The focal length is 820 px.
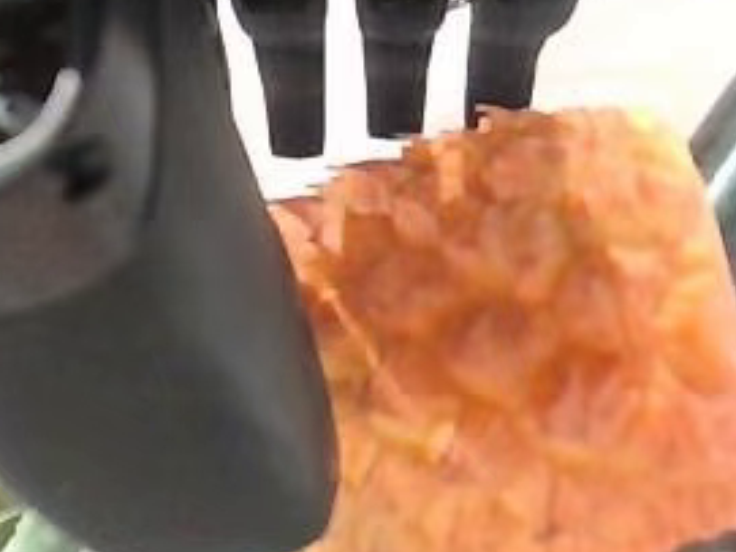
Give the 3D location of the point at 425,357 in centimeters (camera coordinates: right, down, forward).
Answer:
(0.8, 1.1, 11.6)

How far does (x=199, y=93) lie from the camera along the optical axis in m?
0.062

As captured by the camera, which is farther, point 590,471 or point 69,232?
point 590,471

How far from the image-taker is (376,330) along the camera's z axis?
11.2cm

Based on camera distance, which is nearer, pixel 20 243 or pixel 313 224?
pixel 20 243

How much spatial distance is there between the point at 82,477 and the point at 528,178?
0.226 ft

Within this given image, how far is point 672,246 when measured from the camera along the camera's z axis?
11.5 cm

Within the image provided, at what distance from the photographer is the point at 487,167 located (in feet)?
0.364

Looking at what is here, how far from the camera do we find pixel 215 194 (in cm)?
6.4

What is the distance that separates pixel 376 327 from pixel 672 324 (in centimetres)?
3.9

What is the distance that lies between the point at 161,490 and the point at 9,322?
26 mm

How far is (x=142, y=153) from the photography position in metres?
0.055

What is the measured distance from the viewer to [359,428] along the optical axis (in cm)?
11.5

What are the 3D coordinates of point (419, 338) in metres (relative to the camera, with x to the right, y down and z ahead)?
(0.007, 0.008, 0.115)

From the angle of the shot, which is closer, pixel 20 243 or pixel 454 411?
pixel 20 243

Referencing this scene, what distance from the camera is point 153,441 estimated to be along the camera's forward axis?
0.072 metres

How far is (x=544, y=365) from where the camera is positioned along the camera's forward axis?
0.373 ft

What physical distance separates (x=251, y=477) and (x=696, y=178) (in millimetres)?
82

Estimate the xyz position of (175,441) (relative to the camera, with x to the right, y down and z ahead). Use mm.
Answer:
(-17, 15, 73)
